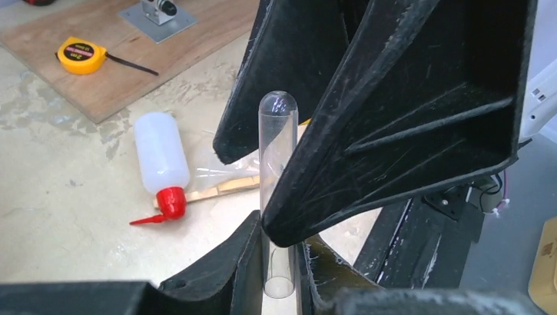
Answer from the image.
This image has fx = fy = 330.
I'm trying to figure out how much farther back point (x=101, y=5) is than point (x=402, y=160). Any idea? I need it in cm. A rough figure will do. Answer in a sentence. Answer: It's 50 cm deeper.
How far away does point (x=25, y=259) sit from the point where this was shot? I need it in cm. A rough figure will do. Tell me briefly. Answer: Approximately 39 cm.
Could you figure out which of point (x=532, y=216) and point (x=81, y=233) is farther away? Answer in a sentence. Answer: Point (x=532, y=216) is farther.
